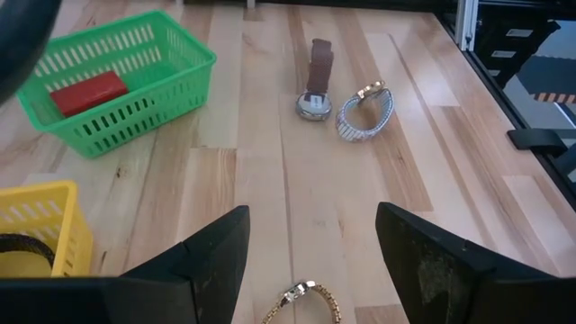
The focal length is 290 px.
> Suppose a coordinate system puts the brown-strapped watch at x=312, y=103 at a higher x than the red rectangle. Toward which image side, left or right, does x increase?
right
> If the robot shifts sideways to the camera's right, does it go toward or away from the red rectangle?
away from
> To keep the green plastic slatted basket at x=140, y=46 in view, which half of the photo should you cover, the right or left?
right
